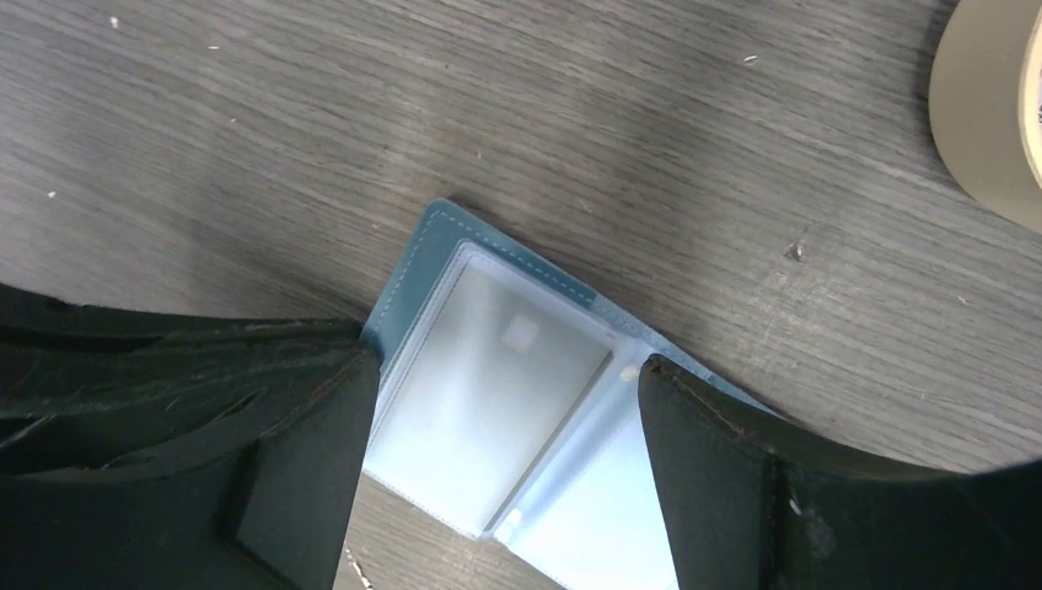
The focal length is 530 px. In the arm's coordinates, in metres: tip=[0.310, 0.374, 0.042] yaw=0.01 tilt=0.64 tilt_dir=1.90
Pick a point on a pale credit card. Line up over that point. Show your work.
Pale credit card: pixel (492, 375)
Going straight down, the gripper lands at: (517, 345)
Offset right in the image ≈ -0.007 m
Offset up in the image ≈ -0.010 m
Image right, in the arm's axes = (cos(yaw), sin(yaw)) = (cos(0.01), sin(0.01)) = (1.000, 0.010)
Image up, in the arm's axes = (-sin(yaw), cos(yaw)) = (-0.010, 1.000)
Move = offset right × image right + offset up × image up = -0.007 × (1.000, 0.010) + (-0.010) × (-0.010, 1.000) = (-0.007, -0.010) m
New position = tip + move = (0.310, 0.374) + (-0.007, -0.010) = (0.303, 0.364) m
Distance to move = √((-0.007)² + (-0.010)²) = 0.012 m
Lined up before the move (within 0.02 m)? 0.012 < 0.02, so yes
